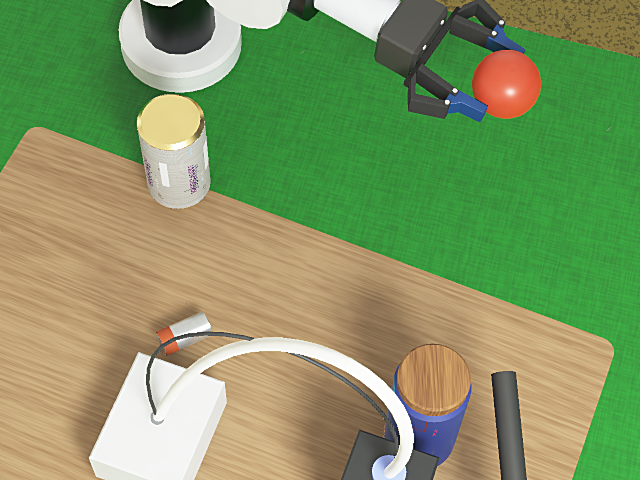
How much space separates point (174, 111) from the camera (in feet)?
4.207

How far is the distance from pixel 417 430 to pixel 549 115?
453mm

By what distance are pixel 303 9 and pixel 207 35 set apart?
19.2 cm

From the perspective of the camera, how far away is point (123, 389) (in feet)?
3.976

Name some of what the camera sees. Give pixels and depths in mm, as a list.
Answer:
- jar (432,397): 1112 mm
- can (174,150): 1267 mm

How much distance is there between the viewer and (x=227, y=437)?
1.251 m

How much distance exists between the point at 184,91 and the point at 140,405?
1.283 ft

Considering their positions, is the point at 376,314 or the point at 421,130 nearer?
the point at 376,314

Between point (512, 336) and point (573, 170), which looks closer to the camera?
point (512, 336)

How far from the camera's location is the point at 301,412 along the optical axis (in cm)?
126.5

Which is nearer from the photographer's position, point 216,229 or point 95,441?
point 95,441

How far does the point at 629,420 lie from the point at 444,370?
25.0 centimetres

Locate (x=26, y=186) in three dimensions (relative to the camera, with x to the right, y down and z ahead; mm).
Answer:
(-309, -56, 1379)

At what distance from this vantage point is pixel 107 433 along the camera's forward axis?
1.191 m

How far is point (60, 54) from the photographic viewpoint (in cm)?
146.3

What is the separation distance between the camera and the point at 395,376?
3.742 feet

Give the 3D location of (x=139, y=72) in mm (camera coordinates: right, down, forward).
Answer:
(-197, -183, 1430)

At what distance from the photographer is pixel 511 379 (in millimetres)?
1132
